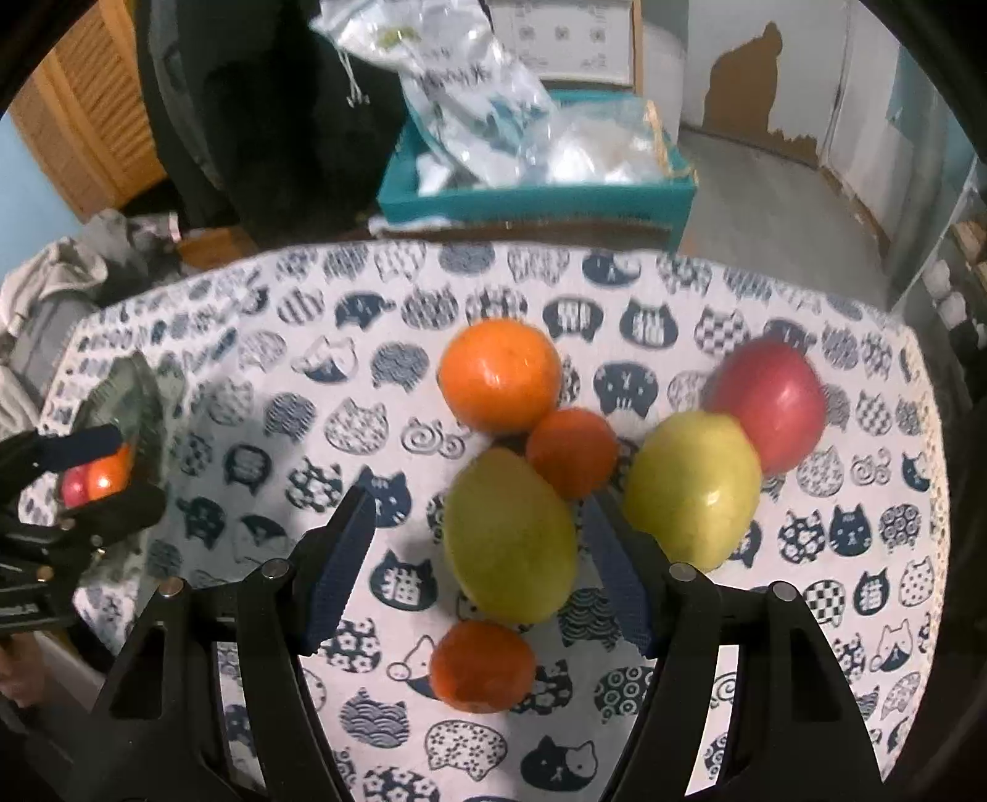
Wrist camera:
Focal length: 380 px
<question>Camera-frame coordinates of the apple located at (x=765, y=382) (x forward, y left, z up), in meters?</question>
<answer>0.145, -0.139, 0.008</answer>
